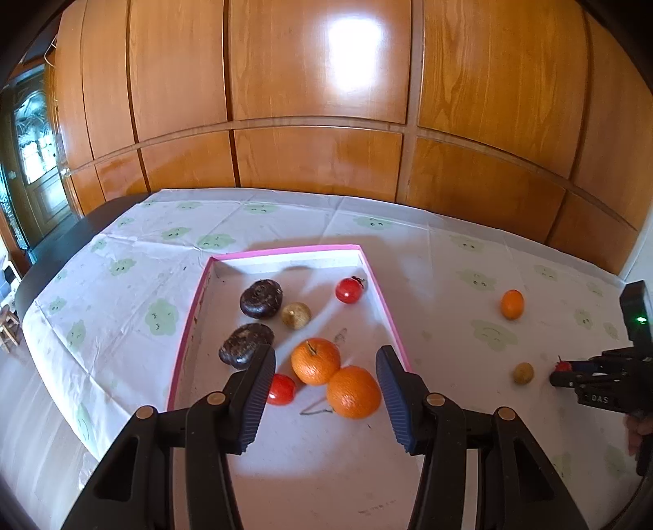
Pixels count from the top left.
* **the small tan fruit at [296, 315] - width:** 0.027 m
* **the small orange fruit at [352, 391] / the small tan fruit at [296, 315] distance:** 0.094 m
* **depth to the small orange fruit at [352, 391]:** 0.160 m
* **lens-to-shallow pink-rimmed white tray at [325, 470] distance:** 0.146 m
